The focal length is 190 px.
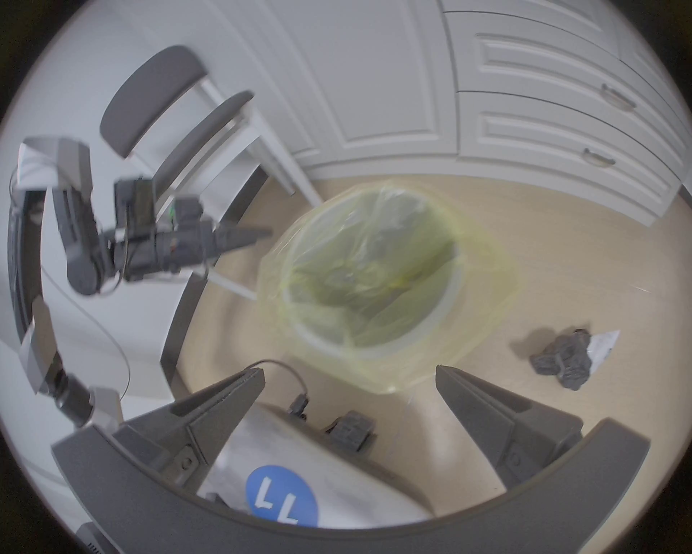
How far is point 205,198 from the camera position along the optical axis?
28.95 inches

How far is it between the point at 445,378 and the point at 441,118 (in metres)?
0.551

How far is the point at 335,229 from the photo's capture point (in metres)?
0.276

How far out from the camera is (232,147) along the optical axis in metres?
0.283

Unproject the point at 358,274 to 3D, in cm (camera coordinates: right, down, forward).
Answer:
(2.1, -0.5, 30.7)

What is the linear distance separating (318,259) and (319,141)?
51.1 cm

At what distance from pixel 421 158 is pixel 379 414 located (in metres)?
0.691

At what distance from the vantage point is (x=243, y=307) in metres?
0.633

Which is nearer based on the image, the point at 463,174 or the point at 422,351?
the point at 422,351

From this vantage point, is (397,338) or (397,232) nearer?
(397,338)

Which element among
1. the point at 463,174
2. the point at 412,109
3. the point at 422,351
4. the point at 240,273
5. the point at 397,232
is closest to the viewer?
the point at 422,351

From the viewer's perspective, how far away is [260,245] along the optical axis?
2.418ft

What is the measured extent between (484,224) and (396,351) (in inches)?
17.23

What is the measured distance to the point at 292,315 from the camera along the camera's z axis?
230mm

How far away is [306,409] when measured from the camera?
402mm

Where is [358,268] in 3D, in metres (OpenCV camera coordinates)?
(0.021, -0.015, 0.302)

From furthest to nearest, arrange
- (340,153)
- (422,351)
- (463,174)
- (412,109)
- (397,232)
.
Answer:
(340,153)
(463,174)
(412,109)
(397,232)
(422,351)

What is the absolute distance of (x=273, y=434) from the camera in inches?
6.97

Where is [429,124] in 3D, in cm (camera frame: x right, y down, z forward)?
(21.5, -39.5, 37.7)

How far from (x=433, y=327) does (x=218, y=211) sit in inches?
41.04

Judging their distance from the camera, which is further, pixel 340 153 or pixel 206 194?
pixel 206 194

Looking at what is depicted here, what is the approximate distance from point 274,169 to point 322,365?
0.772 m

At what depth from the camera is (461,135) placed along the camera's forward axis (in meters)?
0.364
